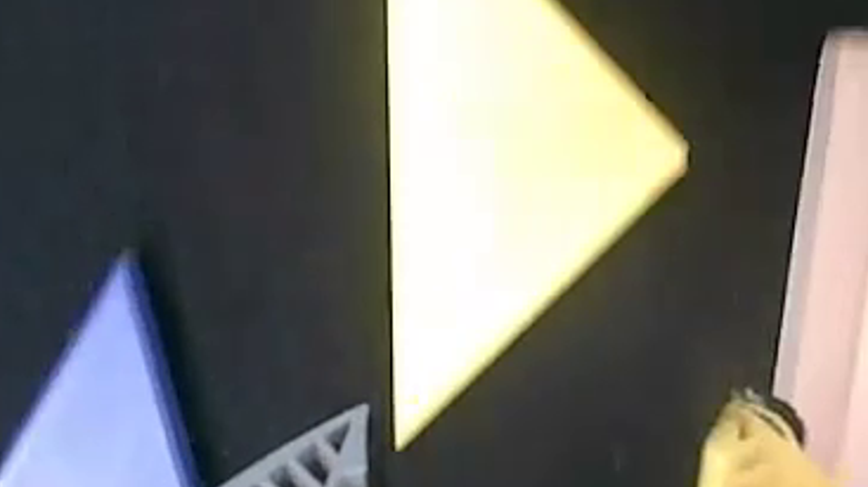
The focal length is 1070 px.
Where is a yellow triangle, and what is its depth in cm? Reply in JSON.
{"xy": [528, 150], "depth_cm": 17.9}
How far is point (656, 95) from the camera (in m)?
0.18
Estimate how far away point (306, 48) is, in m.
0.18
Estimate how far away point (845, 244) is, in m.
0.17
